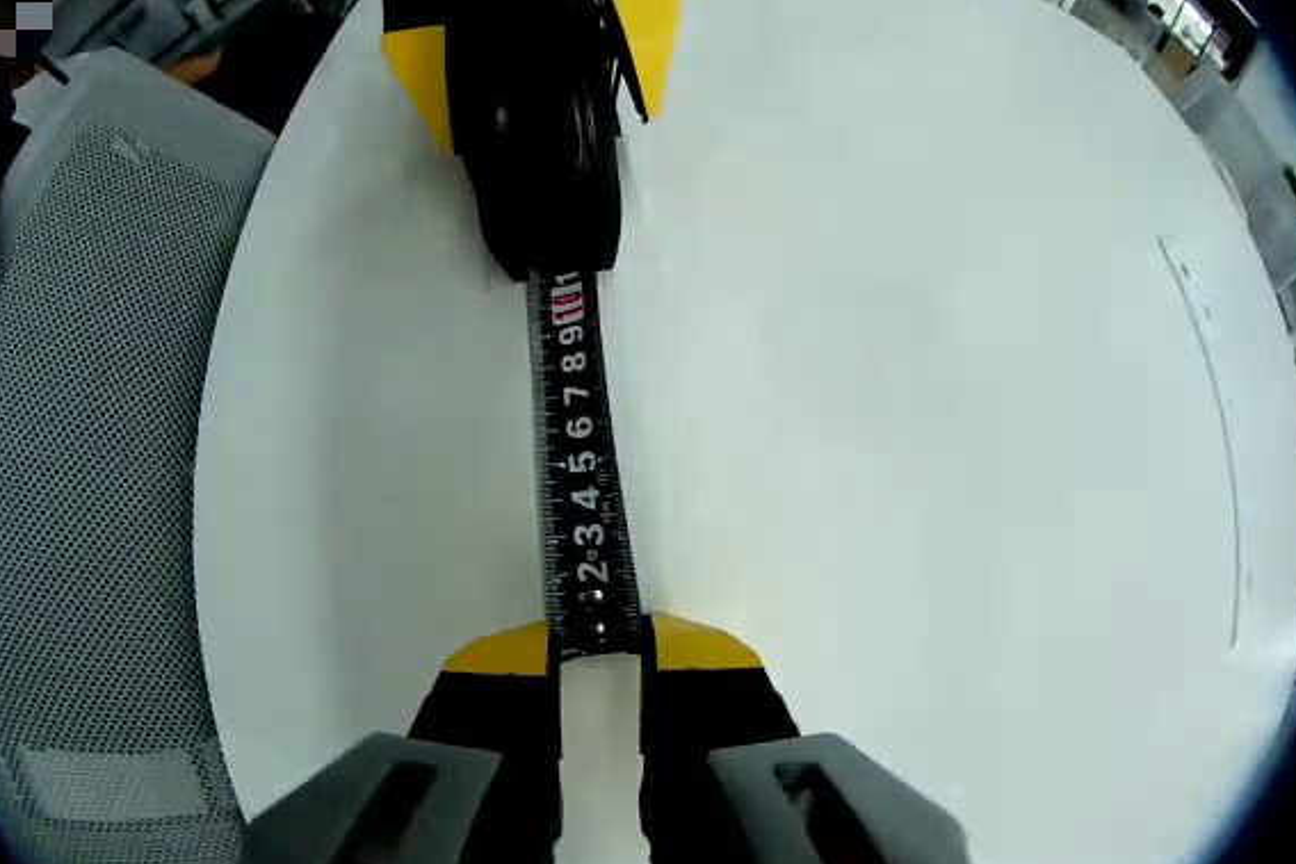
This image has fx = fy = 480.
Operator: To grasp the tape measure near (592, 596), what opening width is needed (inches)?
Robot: 0.9 inches
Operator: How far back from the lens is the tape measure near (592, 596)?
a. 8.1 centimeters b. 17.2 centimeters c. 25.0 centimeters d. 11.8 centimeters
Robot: d
